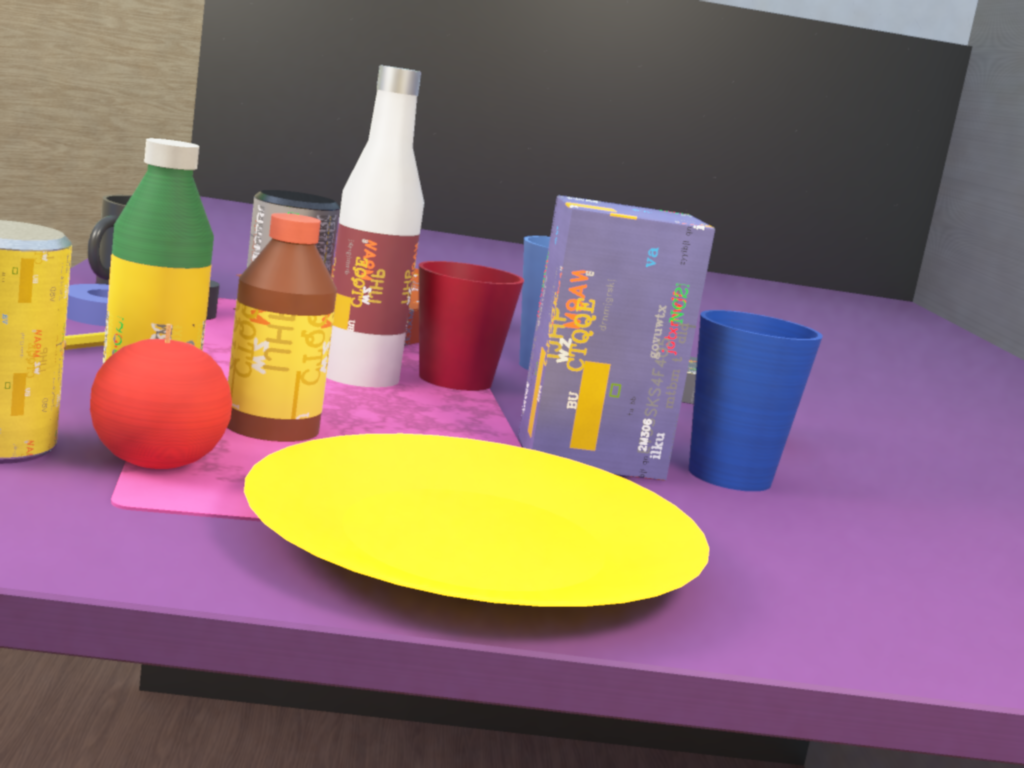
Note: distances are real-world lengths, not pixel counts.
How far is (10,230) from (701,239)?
404 mm

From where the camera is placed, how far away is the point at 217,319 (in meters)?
1.097

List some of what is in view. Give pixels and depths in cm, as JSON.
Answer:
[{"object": "cup", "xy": [464, 322], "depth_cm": 97.1}, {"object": "box", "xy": [614, 335], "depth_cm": 81.7}]

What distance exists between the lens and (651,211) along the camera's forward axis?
84.8cm

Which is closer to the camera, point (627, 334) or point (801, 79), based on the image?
point (627, 334)

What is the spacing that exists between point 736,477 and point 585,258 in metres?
0.181

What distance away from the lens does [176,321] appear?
76.1cm

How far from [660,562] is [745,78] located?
1316mm

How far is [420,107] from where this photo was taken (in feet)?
5.984

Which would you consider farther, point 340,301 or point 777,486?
point 340,301

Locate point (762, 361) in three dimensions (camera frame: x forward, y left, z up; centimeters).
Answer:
(82.6, -16.0, 1.4)

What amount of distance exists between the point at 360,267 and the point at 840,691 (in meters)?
0.491

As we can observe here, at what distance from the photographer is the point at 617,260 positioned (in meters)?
0.805

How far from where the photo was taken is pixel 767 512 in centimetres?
82.1

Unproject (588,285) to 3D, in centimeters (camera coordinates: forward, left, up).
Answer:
(80.7, -4.8, 6.2)

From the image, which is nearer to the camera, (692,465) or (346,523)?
(346,523)

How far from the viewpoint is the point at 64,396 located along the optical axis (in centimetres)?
82.7

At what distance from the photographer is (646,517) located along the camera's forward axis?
2.369 feet
